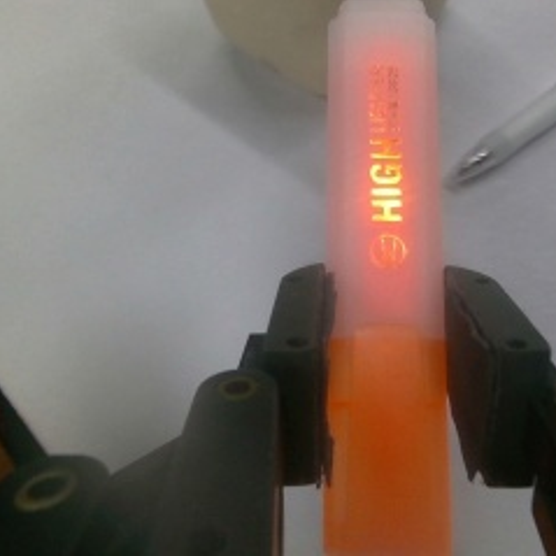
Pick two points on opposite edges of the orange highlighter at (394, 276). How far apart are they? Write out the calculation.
Physical size: about 1.8 cm
Opposite edges: (333, 276), (440, 276)
Apparent size = 440 - 333 = 107 px
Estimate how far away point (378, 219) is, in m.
0.087
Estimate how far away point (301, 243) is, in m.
0.181
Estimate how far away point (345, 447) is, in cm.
7.9
